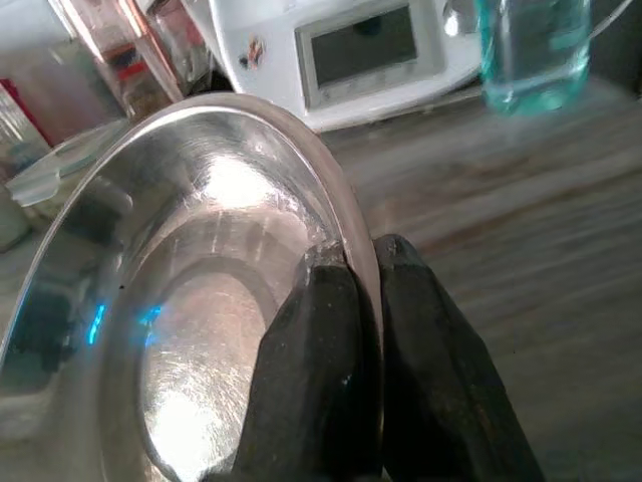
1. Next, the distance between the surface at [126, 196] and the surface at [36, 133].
18.8 inches
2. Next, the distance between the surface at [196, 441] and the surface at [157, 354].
1.6 inches
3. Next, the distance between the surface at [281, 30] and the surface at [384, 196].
8.6 inches
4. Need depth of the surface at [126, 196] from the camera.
6.5 inches
